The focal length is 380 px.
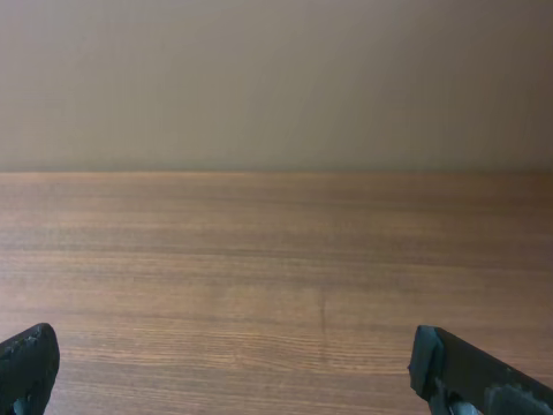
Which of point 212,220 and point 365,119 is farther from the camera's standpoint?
point 365,119

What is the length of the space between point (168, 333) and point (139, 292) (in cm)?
6.7

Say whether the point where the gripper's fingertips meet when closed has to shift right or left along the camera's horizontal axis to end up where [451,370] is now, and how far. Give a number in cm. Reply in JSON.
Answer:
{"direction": "right", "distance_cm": 4.8}

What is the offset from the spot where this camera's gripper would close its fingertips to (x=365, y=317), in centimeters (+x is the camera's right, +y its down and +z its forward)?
(9.1, 6.7, 26.0)

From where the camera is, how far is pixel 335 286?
391 mm

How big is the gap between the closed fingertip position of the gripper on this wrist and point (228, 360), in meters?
0.23

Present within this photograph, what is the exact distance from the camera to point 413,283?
1.312 feet

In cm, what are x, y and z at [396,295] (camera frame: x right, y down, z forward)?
(11.8, 8.7, 38.1)

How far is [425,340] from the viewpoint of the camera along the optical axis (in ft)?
0.32

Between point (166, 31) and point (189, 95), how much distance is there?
0.10 metres

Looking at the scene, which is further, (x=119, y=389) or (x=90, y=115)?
(x=90, y=115)

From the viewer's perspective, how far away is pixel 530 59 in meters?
0.58

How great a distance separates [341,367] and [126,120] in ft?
1.63

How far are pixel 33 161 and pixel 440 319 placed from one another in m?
0.66

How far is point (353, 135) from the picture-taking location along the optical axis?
2.048 feet

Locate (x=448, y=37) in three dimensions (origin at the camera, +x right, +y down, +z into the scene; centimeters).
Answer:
(24.5, -24.3, 55.6)

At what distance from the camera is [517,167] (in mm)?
664

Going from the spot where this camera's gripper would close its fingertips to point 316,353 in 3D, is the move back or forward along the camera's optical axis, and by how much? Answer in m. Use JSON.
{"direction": "forward", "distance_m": 0.222}

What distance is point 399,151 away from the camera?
0.64 meters

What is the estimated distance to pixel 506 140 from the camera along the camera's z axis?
2.095 ft

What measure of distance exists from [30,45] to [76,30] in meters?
0.08

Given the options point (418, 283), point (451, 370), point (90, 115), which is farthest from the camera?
point (90, 115)

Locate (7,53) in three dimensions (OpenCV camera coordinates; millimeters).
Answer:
(-414, -238, 533)

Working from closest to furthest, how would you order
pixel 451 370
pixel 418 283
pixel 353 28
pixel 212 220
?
pixel 451 370
pixel 418 283
pixel 212 220
pixel 353 28

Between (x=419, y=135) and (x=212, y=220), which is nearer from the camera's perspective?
(x=212, y=220)

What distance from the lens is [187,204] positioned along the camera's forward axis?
531 millimetres

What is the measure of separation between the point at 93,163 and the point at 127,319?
0.39m
